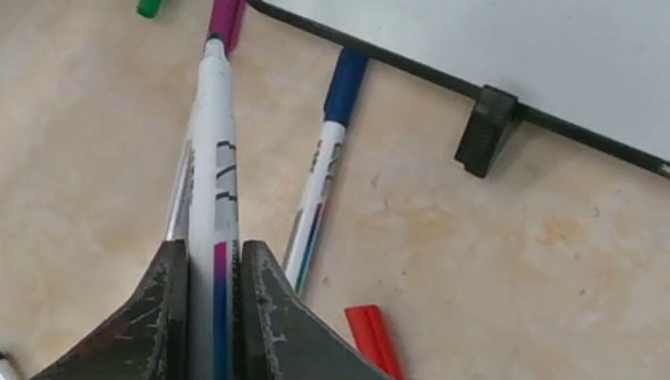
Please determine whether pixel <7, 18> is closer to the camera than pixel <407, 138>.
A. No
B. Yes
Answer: A. No
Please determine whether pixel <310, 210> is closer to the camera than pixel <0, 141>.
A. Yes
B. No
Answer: A. Yes
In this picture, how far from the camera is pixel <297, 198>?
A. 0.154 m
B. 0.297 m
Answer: B. 0.297 m
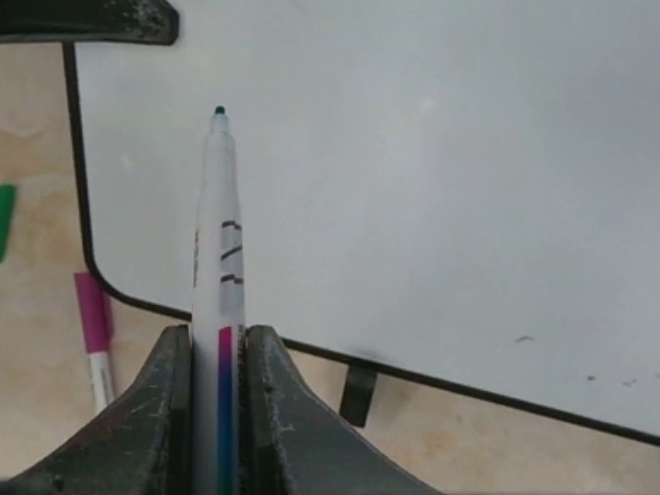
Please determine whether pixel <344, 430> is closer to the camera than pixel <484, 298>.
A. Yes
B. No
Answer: A. Yes
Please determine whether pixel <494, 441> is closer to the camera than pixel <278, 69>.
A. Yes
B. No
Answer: B. No
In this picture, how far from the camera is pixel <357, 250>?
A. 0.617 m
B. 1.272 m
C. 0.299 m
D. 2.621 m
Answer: C. 0.299 m
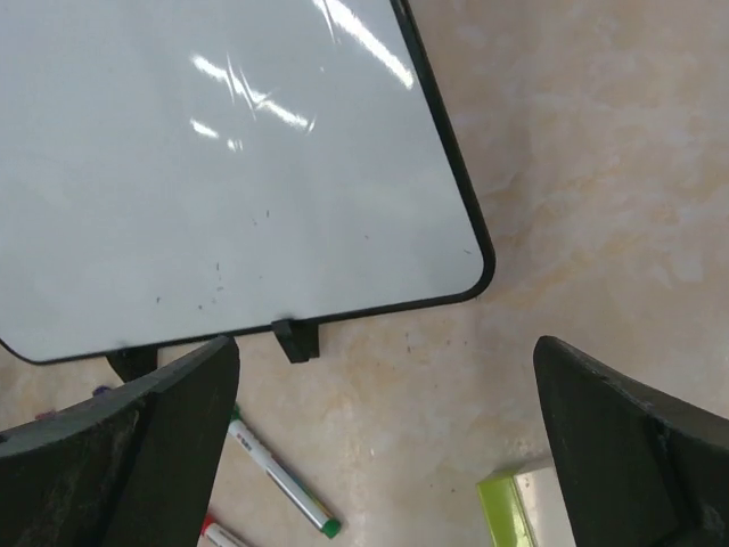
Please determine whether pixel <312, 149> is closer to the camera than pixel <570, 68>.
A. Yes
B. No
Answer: A. Yes
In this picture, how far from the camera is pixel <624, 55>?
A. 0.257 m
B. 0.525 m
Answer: A. 0.257 m
